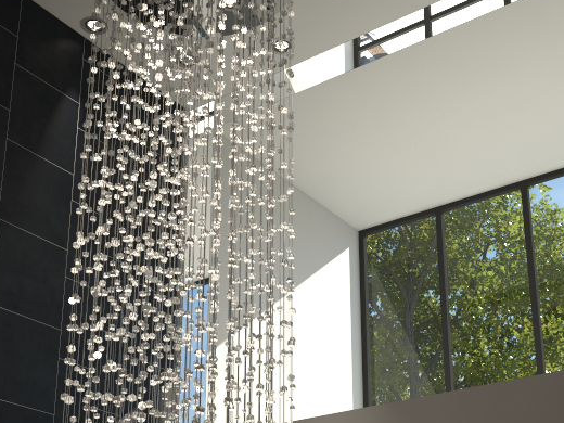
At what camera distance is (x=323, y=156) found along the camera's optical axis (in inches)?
330

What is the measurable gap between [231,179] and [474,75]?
3.01 m

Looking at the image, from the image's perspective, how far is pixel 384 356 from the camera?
29.1 feet

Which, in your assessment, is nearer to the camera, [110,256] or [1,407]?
[1,407]

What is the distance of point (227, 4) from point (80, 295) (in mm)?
2209

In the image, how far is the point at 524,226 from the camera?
851 centimetres

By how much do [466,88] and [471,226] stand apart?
5.90ft

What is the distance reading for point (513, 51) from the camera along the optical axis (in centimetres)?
708

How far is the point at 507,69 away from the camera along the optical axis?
7.27 metres

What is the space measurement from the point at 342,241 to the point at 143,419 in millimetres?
5031

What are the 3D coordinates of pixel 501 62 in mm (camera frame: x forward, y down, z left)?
(7191, -1082, -1632)

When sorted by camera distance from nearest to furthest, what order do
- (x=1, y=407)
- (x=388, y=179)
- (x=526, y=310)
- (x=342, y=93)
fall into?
(x=1, y=407) → (x=342, y=93) → (x=526, y=310) → (x=388, y=179)

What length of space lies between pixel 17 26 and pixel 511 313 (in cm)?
468

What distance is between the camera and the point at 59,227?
6186mm

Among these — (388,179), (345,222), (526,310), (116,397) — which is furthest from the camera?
(345,222)

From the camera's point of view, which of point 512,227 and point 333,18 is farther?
point 512,227

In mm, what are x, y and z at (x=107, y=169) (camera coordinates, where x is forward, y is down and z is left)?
(5323, -219, 966)

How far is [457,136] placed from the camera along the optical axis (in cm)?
807

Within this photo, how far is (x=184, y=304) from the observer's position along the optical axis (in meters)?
7.01

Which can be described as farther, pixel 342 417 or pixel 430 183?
pixel 430 183

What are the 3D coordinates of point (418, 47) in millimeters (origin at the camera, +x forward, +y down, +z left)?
(7044, -1163, -988)

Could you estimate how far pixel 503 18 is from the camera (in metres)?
6.77

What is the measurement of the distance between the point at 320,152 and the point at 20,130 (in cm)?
293
